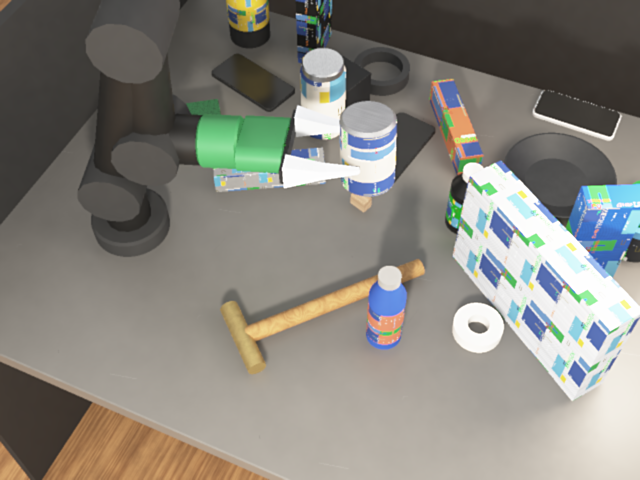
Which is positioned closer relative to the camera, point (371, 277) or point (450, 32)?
point (371, 277)

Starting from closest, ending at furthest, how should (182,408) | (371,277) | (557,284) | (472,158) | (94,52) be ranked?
(94,52), (557,284), (182,408), (371,277), (472,158)

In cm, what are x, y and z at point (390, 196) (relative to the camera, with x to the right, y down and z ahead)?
(11.4, -7.0, 136.8)

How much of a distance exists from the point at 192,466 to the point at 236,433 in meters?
0.698

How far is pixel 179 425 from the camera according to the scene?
113.8 cm

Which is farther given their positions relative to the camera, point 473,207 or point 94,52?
point 473,207

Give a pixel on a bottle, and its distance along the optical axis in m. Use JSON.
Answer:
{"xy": [386, 309], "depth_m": 1.117}

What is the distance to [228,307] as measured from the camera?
1216 mm

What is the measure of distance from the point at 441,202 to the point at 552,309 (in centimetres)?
32.1

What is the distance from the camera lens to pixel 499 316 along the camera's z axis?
3.977ft

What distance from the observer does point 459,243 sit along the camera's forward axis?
4.122 ft

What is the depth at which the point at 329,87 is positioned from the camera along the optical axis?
1.339 metres

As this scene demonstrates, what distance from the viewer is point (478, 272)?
1.241 metres

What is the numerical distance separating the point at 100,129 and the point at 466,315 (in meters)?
0.568

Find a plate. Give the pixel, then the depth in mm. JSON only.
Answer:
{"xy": [559, 169], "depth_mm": 1394}

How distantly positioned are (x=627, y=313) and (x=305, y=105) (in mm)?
624

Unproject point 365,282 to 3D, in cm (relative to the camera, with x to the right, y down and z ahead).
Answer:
(6.7, 6.2, 124.0)

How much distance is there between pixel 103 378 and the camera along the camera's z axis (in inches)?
46.46

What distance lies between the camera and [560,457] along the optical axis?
110.8cm
